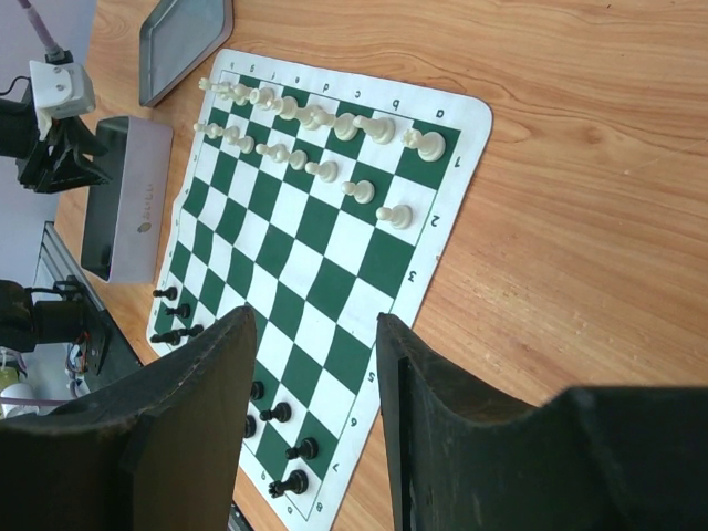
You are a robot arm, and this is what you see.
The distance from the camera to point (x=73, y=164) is 501mm.
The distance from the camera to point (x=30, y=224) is 857mm.
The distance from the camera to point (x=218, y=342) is 112mm.
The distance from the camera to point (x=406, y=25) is 316mm.
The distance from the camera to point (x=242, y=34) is 449mm.
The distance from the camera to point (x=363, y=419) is 320mm.
